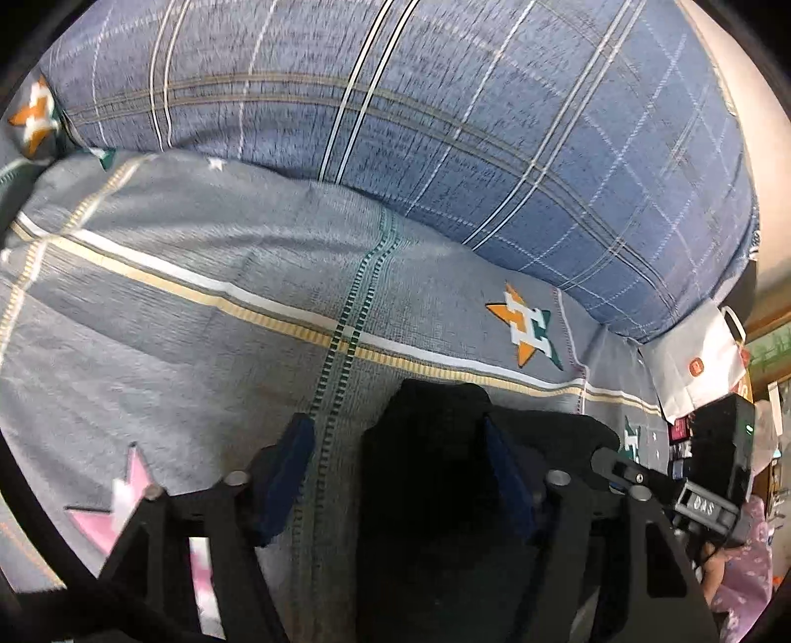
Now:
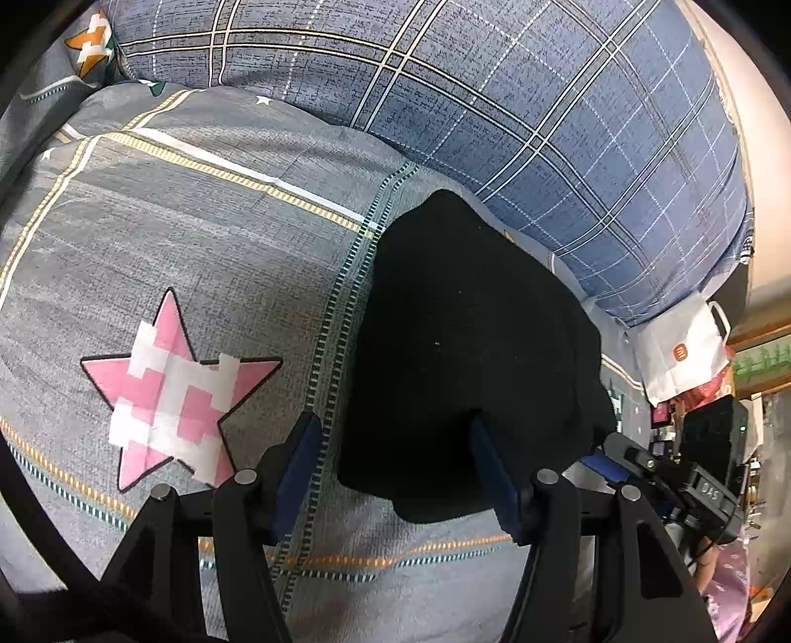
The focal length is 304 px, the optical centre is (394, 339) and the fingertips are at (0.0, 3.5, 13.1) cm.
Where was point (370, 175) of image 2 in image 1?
[343, 259]
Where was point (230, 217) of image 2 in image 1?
[178, 350]
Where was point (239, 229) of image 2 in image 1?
[189, 367]
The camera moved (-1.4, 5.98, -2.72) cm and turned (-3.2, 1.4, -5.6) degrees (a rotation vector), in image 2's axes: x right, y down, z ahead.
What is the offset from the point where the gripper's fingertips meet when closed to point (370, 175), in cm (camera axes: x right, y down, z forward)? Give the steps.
In image 1: (343, 259)
Lens distortion: too large to triangulate
Depth ≈ 22.1 cm
Right of the camera ≈ -2.0 cm
Down from the camera ≈ -13.3 cm
Offset = (right, down, depth) - fingertips = (-2.0, -13.3, 22.1) - (0.0, 3.5, 13.1) = (-2.0, -16.8, 9.0) cm
Would closing now pinch that exact spot? no
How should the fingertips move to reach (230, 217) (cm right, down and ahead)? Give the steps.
In image 1: (178, 350)
Lens distortion: too large to triangulate
Depth ≈ 15.6 cm
Right of the camera ≈ -10.1 cm
Down from the camera ≈ -7.5 cm
Offset = (right, down, depth) - fingertips = (-10.1, -7.5, 15.6) - (0.0, 3.5, 13.1) = (-10.1, -11.0, 2.5) cm
Would closing now pinch that exact spot? no
